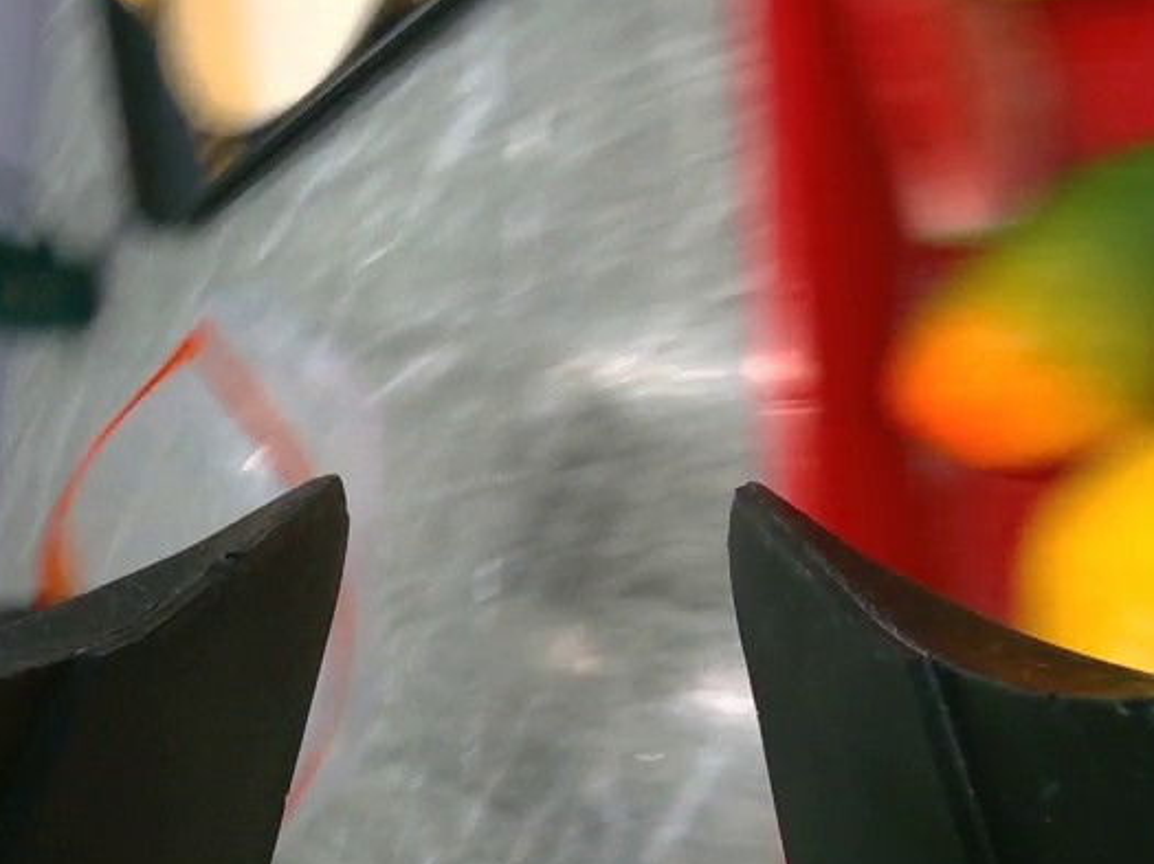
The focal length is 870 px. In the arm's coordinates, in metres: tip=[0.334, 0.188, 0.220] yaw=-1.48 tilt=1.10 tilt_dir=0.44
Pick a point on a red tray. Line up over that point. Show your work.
Red tray: pixel (1152, 49)
Where the gripper would land: (868, 501)
Offset right in the picture ≈ 0.099 m
Offset up in the picture ≈ 0.145 m
Picture right, in the arm's axes = (cos(yaw), sin(yaw)) = (cos(-1.48), sin(-1.48)) = (0.091, -0.996)
Picture up, in the arm's axes = (-sin(yaw), cos(yaw)) = (0.996, 0.091)
Move = offset right × picture right + offset up × picture up = 0.099 × (0.091, -0.996) + 0.145 × (0.996, 0.091) = (0.153, -0.085) m
Goal = tip + move = (0.334, 0.188) + (0.153, -0.085) = (0.487, 0.103) m
Length of the move = √(0.153² + (-0.085)²) = 0.175 m
Lined up before the move (within 0.02 m)? 0.175 ≥ 0.02, so no
